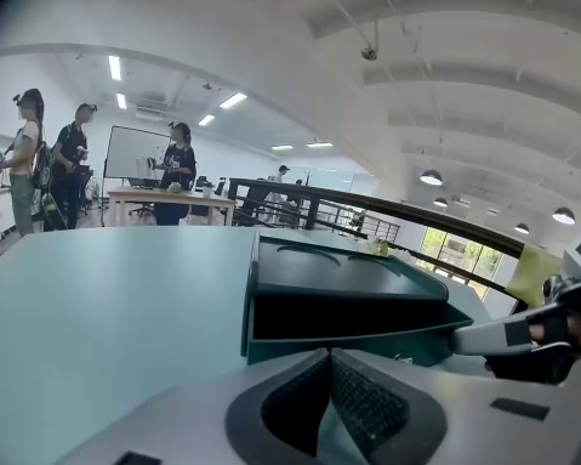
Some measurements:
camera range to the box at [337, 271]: 18.9 cm
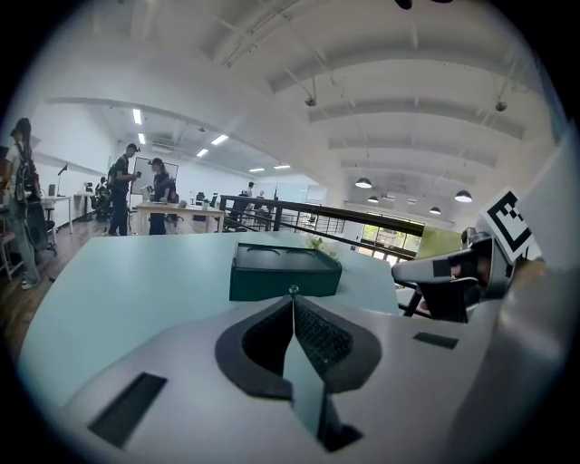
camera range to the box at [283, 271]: 24.8 cm
